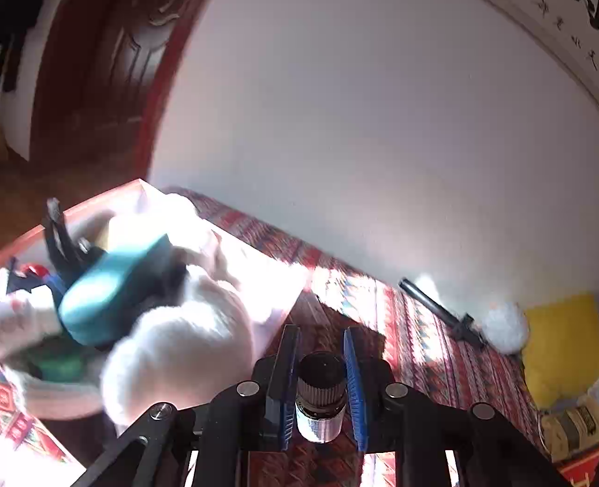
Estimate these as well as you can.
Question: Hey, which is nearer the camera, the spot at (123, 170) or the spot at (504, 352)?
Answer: The spot at (504, 352)

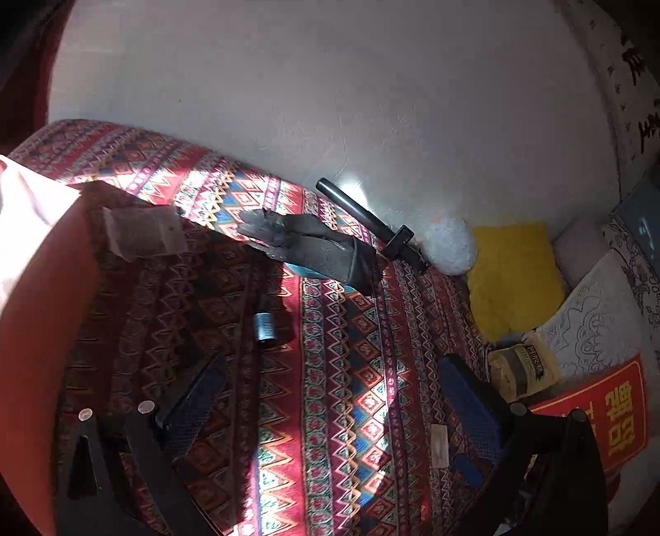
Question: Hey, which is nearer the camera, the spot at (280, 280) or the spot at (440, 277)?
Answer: The spot at (280, 280)

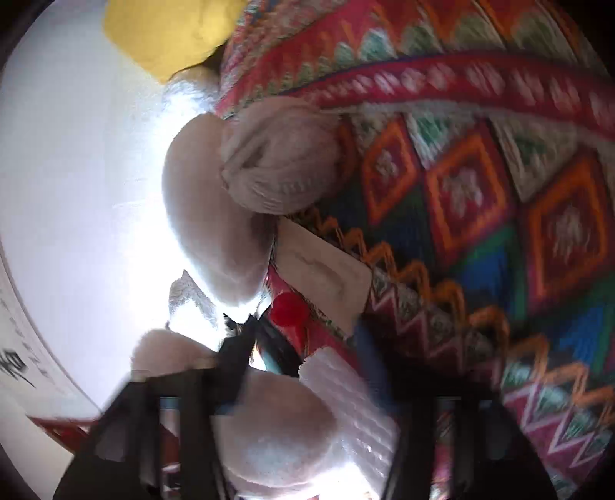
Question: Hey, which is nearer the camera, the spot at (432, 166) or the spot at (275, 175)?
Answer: The spot at (432, 166)

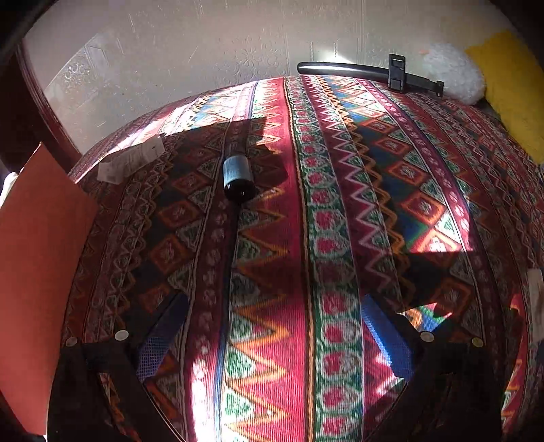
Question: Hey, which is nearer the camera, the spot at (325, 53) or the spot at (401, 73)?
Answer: The spot at (401, 73)

